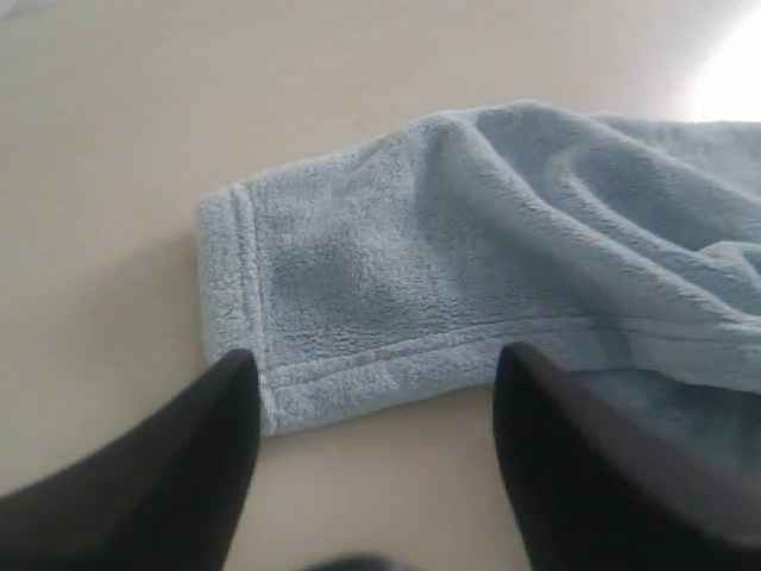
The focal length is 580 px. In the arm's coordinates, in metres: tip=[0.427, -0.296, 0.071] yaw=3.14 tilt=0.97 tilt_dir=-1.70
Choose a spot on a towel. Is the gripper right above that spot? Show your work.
Towel: at (376, 268)
Spot straight below the gripper: (333, 506)
Error right in the picture ≈ 0.014 m
Error up in the picture ≈ 0.092 m
Picture right, in the arm's axes = (cos(yaw), sin(yaw)) = (cos(3.14), sin(3.14)) = (-1.000, 0.002)
Picture up, in the arm's axes = (-sin(yaw), cos(yaw)) = (-0.002, -1.000)
Move = error right * picture right + error up * picture up = 0.014 * (-1.000, 0.002) + 0.092 * (-0.002, -1.000) = (-0.014, -0.092) m
Goal = tip + move = (0.427, -0.296) + (-0.014, -0.092) = (0.413, -0.388) m
Length of the move = sqrt((-0.014)^2 + (-0.092)^2) = 0.093 m
Lined up (within 0.02 m)? 0.093 >= 0.02, so no
